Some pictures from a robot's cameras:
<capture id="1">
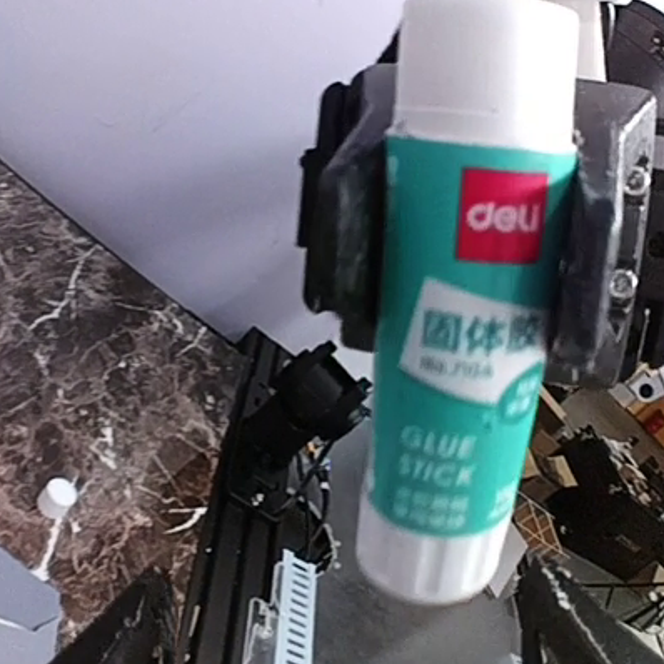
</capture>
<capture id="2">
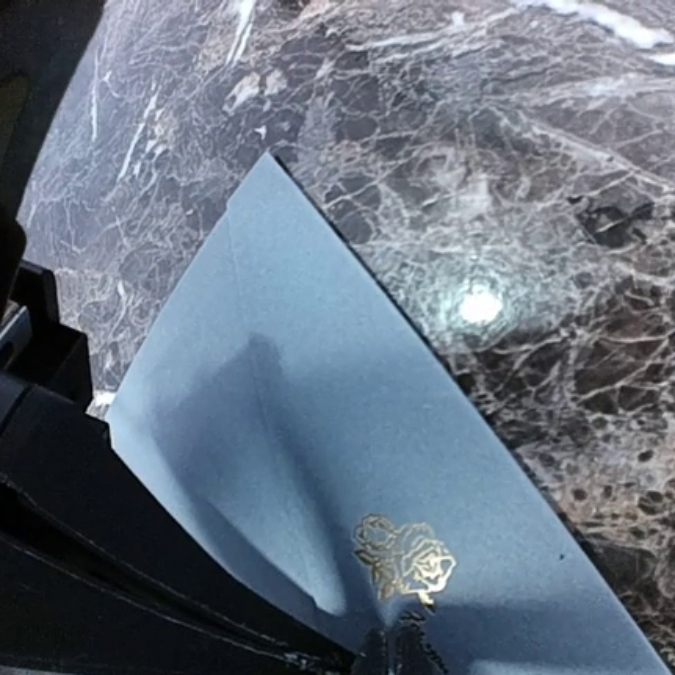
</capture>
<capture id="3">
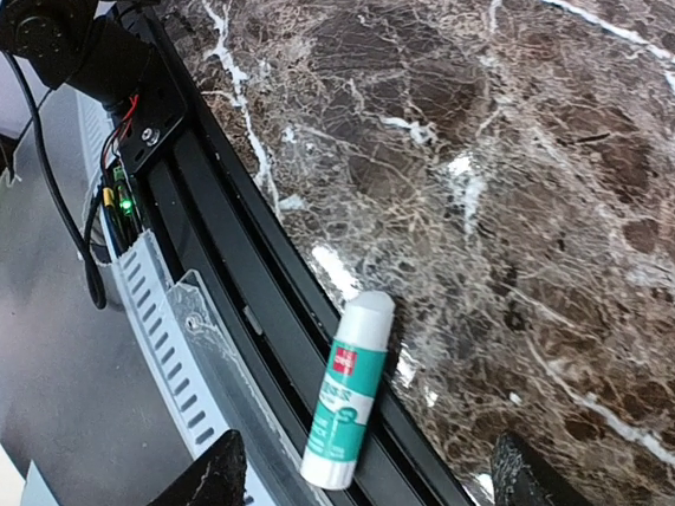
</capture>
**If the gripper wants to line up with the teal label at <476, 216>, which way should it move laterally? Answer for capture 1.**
Right

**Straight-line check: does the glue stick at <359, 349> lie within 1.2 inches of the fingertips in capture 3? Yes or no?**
No

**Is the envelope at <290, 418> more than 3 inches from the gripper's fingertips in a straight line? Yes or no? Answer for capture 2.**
No

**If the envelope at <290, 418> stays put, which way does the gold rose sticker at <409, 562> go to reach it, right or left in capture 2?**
Left

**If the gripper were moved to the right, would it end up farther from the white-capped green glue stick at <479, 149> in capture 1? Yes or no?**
No

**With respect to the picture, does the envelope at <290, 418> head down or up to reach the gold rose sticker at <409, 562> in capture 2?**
Down

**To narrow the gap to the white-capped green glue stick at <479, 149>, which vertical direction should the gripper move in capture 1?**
Up

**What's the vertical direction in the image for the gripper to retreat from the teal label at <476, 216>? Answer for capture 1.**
Down

